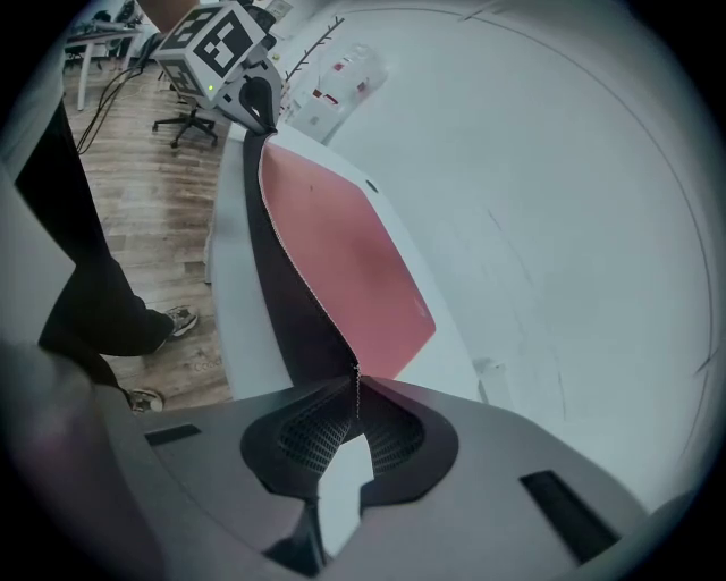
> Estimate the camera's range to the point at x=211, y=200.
0.867 m
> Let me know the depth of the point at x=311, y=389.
0.080 m
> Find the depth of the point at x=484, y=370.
0.576 m
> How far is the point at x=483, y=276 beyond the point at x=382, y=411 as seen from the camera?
0.520 m
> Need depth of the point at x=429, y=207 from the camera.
0.691 m
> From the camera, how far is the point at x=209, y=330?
0.615 m
